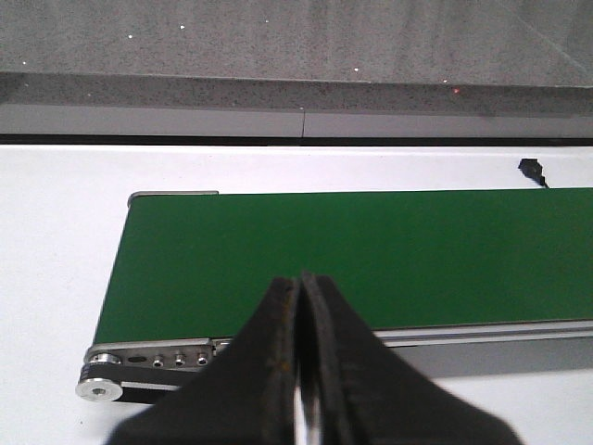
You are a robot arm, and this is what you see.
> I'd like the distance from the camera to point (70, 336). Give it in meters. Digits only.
0.377
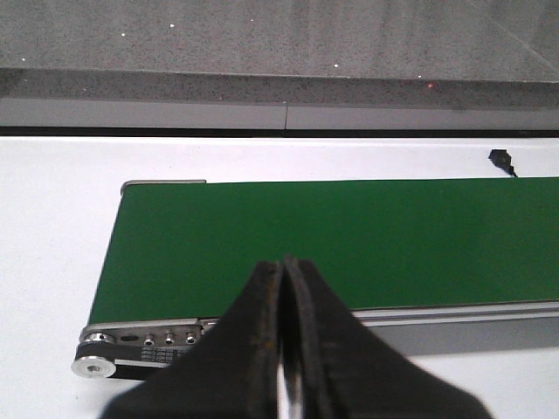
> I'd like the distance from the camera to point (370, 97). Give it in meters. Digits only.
0.578
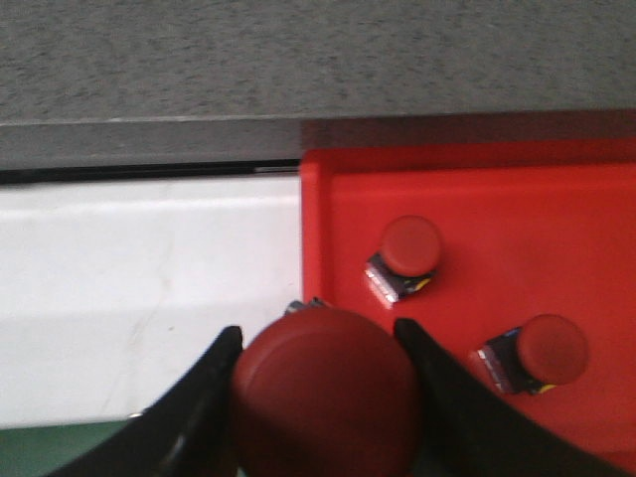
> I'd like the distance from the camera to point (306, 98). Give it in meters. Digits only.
0.310
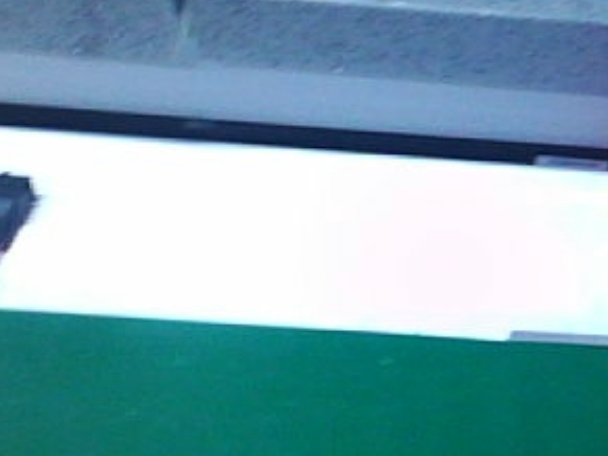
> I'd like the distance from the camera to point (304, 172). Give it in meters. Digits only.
0.530
